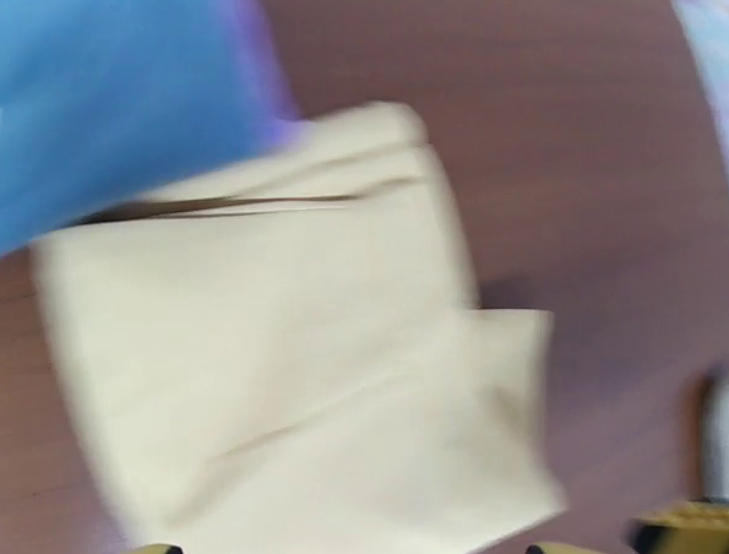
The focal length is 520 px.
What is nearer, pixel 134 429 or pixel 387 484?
pixel 134 429

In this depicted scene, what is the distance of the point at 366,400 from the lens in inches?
10.23

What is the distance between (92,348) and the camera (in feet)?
0.708

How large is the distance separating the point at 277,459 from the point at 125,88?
0.596 ft

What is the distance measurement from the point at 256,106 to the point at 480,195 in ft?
0.463

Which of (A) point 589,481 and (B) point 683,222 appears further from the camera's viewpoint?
(B) point 683,222

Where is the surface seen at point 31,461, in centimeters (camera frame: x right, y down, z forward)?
(-16.4, 8.7, 20.0)

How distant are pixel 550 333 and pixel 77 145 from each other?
0.275 m

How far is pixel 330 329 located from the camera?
0.256m

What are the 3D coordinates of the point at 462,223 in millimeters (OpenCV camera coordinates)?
(54, -30, 285)

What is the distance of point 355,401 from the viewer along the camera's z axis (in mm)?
258

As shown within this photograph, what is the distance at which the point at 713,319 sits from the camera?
37.5cm

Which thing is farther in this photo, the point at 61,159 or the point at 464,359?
the point at 464,359

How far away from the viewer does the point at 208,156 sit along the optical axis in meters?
0.195

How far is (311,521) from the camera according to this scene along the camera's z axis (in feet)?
0.789

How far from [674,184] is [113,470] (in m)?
0.436

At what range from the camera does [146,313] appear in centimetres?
22.6
